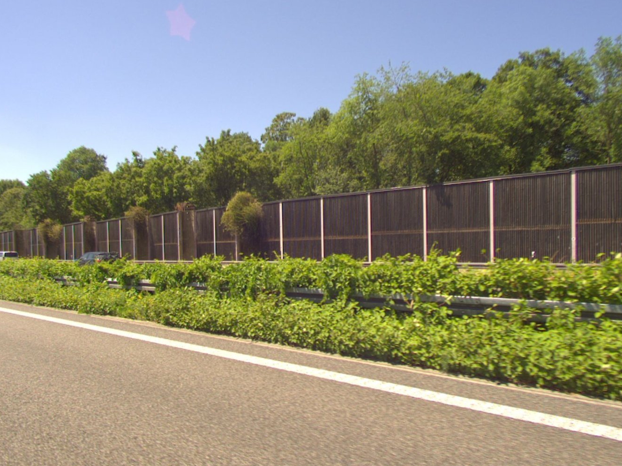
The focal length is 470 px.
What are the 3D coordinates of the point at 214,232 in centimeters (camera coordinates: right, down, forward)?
(-867, -9, 4176)

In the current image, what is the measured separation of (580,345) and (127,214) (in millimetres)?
48994

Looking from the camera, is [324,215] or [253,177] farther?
[253,177]

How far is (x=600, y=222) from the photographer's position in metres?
23.6

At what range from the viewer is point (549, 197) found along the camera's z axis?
25015 mm

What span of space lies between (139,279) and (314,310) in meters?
6.31

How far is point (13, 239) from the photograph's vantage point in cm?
7231

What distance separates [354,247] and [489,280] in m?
25.4

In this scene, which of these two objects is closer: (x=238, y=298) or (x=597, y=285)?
(x=597, y=285)

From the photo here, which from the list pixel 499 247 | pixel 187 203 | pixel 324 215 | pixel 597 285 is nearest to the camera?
pixel 597 285

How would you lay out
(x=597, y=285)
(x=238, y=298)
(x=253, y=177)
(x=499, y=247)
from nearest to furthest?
(x=597, y=285) → (x=238, y=298) → (x=499, y=247) → (x=253, y=177)

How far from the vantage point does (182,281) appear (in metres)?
11.2

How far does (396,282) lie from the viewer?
7.86 meters

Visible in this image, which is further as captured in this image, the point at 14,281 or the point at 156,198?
the point at 156,198

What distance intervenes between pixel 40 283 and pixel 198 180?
1084 inches

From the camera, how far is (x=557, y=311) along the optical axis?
20.6 ft

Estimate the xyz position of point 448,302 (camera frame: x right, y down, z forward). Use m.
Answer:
(2.07, 1.03, 7.15)

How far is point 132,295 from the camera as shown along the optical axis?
1258 cm

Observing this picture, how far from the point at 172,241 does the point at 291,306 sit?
39009 millimetres

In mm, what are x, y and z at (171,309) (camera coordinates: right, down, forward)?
(-2974, 1579, 9787)

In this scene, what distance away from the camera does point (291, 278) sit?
9.12m

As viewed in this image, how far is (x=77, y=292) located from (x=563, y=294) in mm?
13687

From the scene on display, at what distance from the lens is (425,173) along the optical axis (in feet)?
103
